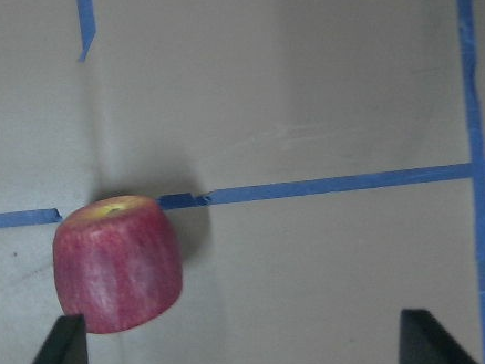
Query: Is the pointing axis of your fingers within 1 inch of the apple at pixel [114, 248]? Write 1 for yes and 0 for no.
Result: 0
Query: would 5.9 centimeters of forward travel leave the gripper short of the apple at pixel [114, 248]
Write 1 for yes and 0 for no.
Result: 1
